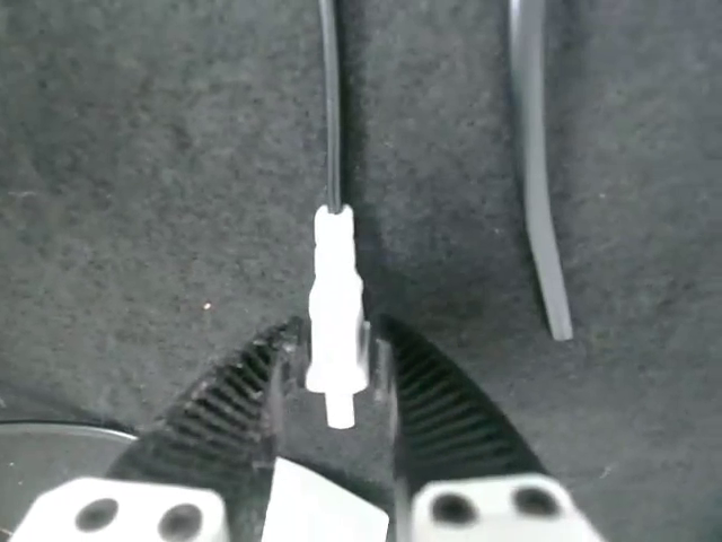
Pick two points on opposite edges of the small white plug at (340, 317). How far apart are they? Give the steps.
True size ≈ 1.2 cm
Edge pixels: (310, 317), (363, 317)
Apparent size = 363 − 310 = 53 px
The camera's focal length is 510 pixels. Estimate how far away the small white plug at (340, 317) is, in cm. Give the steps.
Distance = focal length × true size ÷ apparent size = 510 × 1.2 ÷ 53 = 11.5 cm
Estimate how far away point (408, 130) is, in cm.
10.0
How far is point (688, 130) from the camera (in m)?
0.095
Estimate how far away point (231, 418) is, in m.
0.095
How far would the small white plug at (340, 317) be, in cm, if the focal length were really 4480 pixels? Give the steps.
Distance = focal length × true size ÷ apparent size = 4480 × 1.2 ÷ 53 = 101.4 cm
